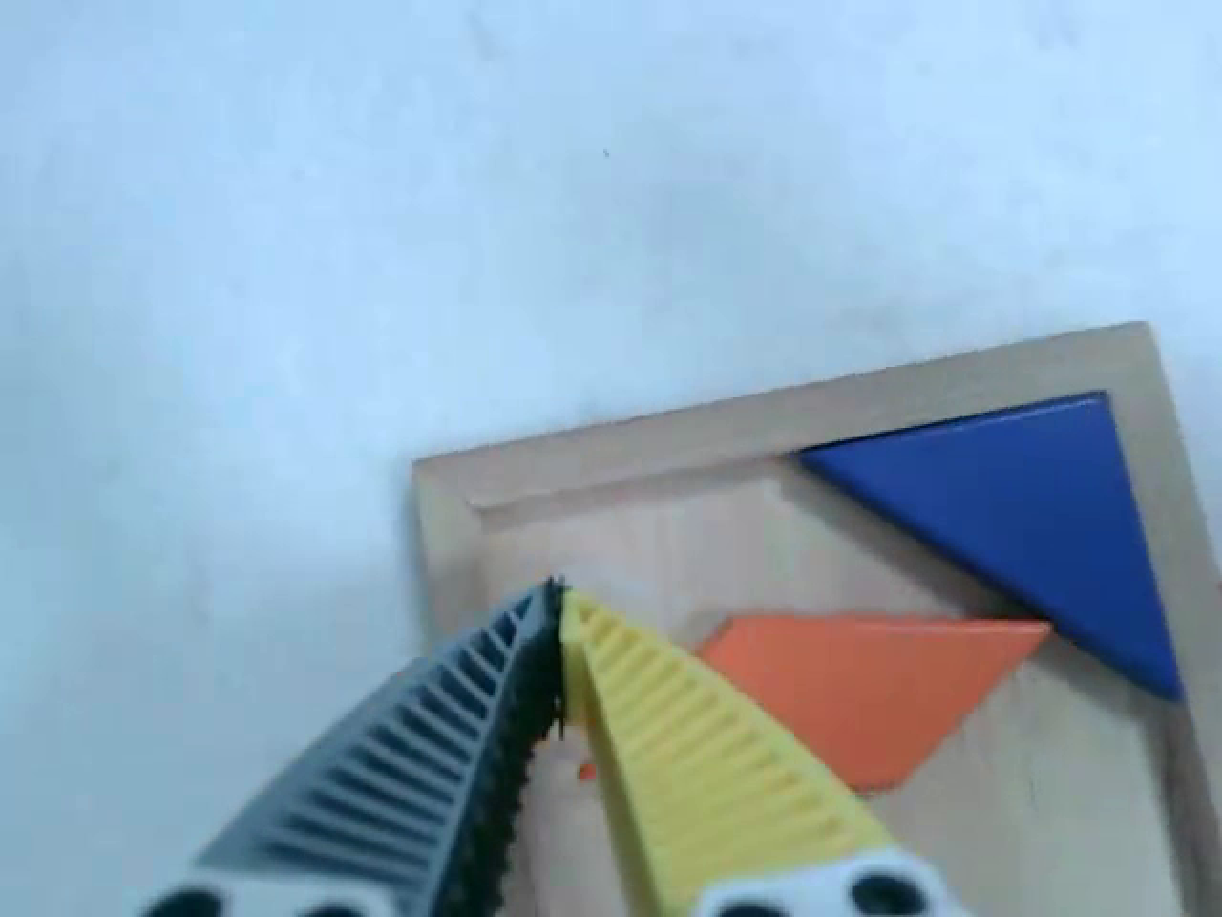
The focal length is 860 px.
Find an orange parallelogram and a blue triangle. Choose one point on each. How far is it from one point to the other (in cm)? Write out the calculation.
Orange parallelogram: at (881, 684), depth: about 13.3 cm
Blue triangle: at (1020, 501), depth: about 13.3 cm
Offset across the image: about 3.5 cm
Depth offset = 13.3 - 13.3 = 0.0 cm
Straight-line distance = sqrt(offset across the image^2 + depth offset^2) = sqrt(3.5^2 + 0.0^2) = 3.5 cm
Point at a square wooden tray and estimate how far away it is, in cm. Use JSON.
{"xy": [762, 411], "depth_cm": 13.9}
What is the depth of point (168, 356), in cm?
15.4
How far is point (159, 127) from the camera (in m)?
0.159
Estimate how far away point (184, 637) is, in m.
0.148
